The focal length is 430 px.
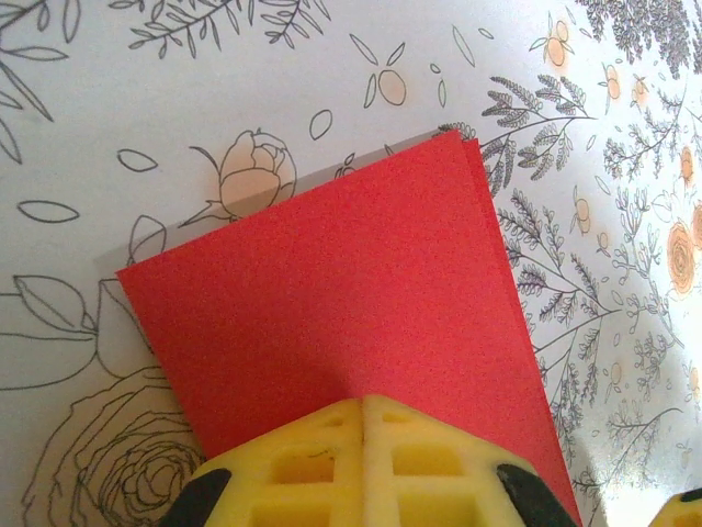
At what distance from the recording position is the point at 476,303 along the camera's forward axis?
0.118 meters

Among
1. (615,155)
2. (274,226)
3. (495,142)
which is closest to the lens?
(274,226)

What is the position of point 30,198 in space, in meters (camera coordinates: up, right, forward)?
(0.010, -0.049, 0.064)

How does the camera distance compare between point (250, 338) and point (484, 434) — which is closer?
point (250, 338)

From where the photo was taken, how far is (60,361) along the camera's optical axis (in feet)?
0.213

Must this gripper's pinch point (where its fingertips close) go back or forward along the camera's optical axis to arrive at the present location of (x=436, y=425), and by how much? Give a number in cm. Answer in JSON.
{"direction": "back", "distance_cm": 1.7}

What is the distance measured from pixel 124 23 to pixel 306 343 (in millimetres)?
67

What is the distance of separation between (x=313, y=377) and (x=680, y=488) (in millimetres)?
225

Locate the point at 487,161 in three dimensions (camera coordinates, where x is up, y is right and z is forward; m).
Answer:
(0.031, 0.041, 0.130)

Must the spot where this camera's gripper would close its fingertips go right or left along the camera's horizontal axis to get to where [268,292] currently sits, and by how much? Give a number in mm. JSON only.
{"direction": "left", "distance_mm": 19}

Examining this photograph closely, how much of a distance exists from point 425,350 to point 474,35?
9.7 cm

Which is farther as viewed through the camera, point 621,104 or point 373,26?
point 621,104

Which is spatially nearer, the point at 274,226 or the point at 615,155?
the point at 274,226

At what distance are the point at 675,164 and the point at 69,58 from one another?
0.896 feet

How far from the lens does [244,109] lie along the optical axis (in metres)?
0.085

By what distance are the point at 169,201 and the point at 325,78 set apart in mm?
46

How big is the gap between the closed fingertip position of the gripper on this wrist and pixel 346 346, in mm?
17

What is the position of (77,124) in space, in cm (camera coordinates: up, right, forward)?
(2.2, -4.5, 6.8)

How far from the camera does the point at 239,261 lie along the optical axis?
0.081 m

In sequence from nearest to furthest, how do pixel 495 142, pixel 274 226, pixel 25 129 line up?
pixel 25 129
pixel 274 226
pixel 495 142

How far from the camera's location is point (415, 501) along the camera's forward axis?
0.193 ft

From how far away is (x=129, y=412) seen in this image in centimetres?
7.0

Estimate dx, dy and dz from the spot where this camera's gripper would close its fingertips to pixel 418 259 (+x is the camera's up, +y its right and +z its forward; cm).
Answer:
(3.5, 1.4, 1.2)

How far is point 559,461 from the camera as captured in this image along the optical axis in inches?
5.60

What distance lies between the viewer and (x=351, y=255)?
0.095 m

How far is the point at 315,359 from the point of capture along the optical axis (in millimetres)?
90
